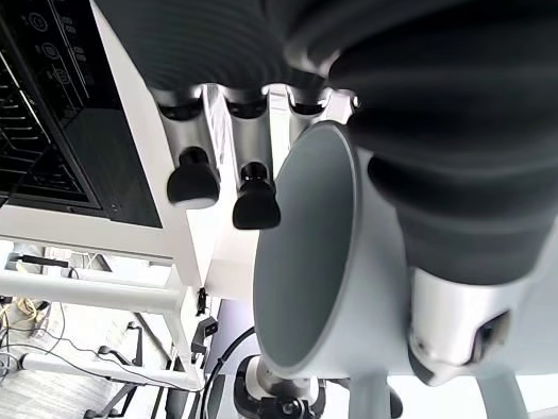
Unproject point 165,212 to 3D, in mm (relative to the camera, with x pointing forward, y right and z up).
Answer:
(453, -150, -5)

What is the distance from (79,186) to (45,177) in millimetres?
46

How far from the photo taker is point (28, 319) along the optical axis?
1.21 meters

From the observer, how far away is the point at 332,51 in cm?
6.3

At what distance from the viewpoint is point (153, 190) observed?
0.42 metres

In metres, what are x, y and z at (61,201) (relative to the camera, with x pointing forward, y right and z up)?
(0.534, -0.329, 0.010)

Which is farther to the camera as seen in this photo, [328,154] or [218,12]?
[328,154]

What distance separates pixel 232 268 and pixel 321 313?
0.66 m

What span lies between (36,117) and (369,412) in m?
0.48

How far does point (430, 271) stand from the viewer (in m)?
0.07

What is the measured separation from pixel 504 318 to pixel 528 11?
0.224 ft

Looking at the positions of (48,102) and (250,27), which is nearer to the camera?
(250,27)

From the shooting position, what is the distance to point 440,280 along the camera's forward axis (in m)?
0.07

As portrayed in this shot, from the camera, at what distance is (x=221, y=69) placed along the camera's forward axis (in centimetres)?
8.4

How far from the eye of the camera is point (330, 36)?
5.9 cm

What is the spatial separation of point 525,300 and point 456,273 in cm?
4.8

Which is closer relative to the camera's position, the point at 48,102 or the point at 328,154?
the point at 328,154

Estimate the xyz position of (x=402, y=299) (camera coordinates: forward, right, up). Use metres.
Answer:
(0.092, 0.035, -0.026)

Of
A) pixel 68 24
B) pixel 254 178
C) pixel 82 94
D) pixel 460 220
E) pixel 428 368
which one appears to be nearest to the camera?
pixel 460 220

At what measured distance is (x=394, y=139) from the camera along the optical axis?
5.9 centimetres

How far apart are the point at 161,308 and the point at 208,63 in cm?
72.2

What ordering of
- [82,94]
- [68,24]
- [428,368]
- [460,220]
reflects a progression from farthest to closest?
[82,94] → [68,24] → [428,368] → [460,220]

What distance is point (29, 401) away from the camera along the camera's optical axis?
1.29m
